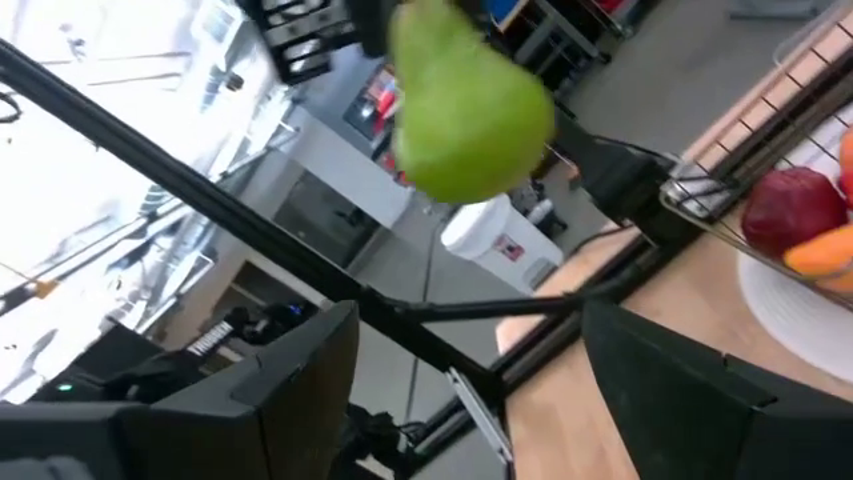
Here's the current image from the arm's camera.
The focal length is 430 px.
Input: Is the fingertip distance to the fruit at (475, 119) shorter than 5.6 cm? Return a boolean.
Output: False
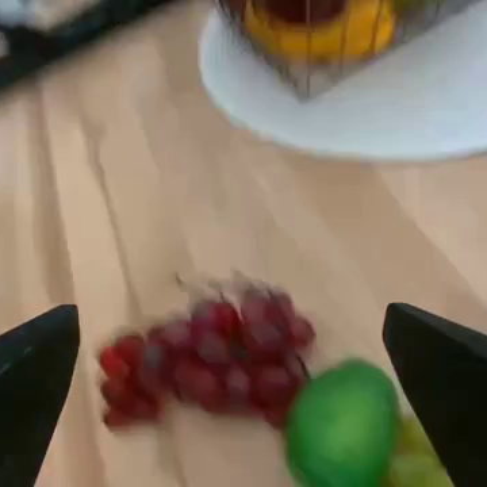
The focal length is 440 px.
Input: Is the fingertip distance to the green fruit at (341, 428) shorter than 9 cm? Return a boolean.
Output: False
